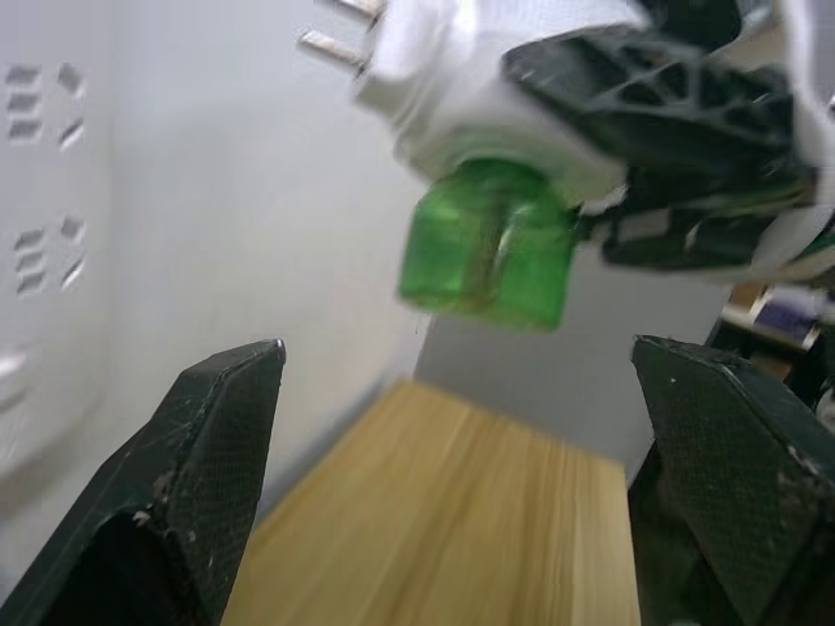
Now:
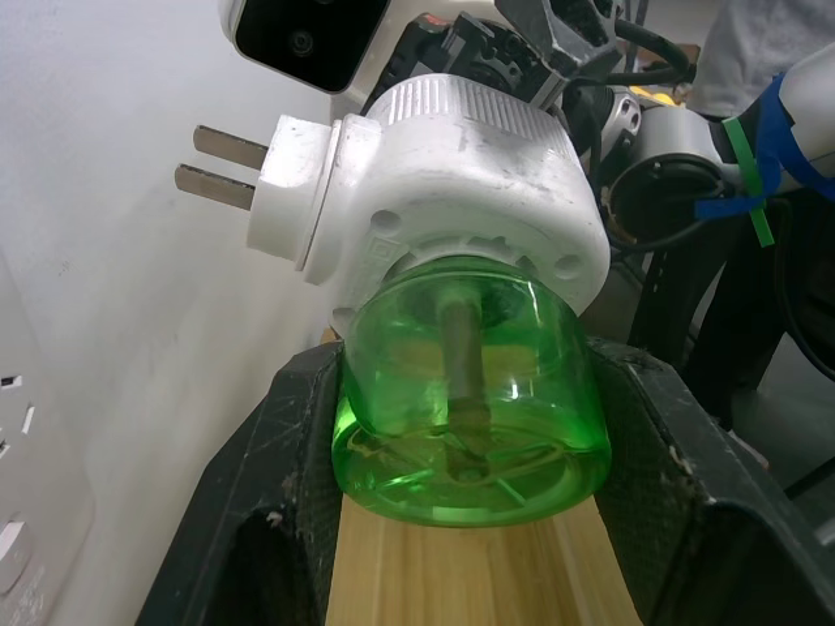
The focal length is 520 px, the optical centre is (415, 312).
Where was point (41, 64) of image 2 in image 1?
[243, 24]
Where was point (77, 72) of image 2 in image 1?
[270, 43]
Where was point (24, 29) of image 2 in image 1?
out of view
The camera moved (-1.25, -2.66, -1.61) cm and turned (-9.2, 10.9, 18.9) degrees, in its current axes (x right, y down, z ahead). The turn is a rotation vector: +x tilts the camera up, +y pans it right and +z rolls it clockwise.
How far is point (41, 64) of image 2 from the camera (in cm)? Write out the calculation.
In image 1: (243, 24)
Lens distortion: small
With the camera's turn undone = (243, 24) rotated by (9.2, -10.9, -18.9) degrees = (-24, -28)
Parallax in y = -28 - 64 = -92 px
Pixels from centre = -28 - 312 = -340 px
Depth = (focal length * move down - pixels from centre * move ahead) / parallax = (520 * (-2.66) - (-340) * (-1.61)) / (-92) = (-1383.2 - 547.4) / (-92) = -1930.6 / (-92) = 21.0 cm
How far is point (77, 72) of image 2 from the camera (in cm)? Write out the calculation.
In image 1: (270, 43)
Lens distortion: small
With the camera's turn undone = (270, 43) rotated by (9.2, -10.9, -18.9) degrees = (21, -11)
Parallax in y = -11 - 72 = -83 px
Pixels from centre = -11 - 312 = -323 px
Depth = (focal length * move down - pixels from centre * move ahead) / parallax = (520 * (-2.66) - (-323) * (-1.61)) / (-83) = (-1383.2 - 520.03) / (-83) = -1903.23 / (-83) = 22.9 cm
